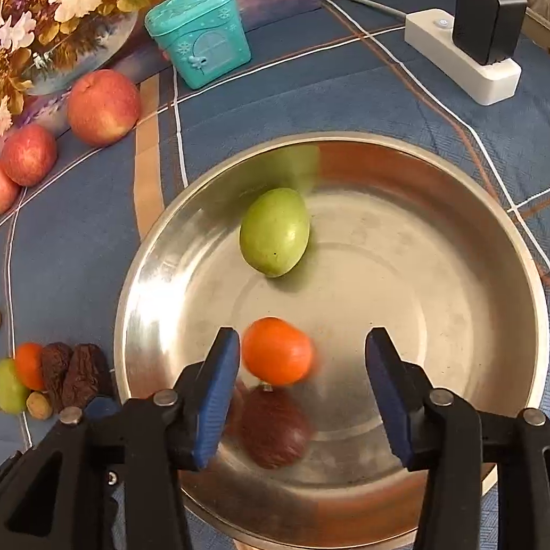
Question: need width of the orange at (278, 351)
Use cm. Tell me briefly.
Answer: The real-world width of the orange at (278, 351) is close to 3.7 centimeters.

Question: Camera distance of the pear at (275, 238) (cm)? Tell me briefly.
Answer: From the viewpoint of this photo, the pear at (275, 238) is 16.8 centimeters away.

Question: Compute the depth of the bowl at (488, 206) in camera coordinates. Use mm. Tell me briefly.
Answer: The range from the camera to the bowl at (488, 206) is 150 millimeters.

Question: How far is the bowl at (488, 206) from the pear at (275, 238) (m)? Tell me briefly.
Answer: As the crow flies, the bowl at (488, 206) to the pear at (275, 238) is 0.114 meters.

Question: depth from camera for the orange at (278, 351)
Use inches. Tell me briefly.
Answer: Along the camera's viewing axis, the orange at (278, 351) is 5.8 inches out.

